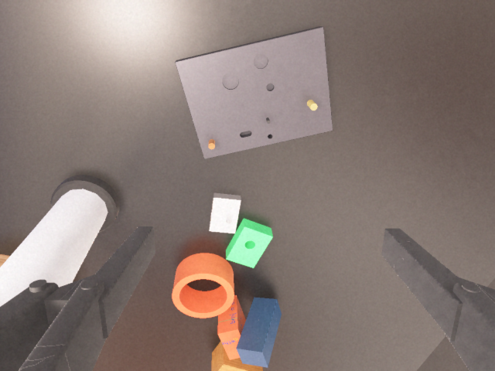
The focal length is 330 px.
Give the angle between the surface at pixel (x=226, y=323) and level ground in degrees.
90
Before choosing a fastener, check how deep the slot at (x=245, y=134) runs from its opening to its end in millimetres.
10
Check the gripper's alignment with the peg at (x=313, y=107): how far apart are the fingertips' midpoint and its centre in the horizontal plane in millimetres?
93
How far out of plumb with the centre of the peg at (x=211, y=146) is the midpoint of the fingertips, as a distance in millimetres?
78
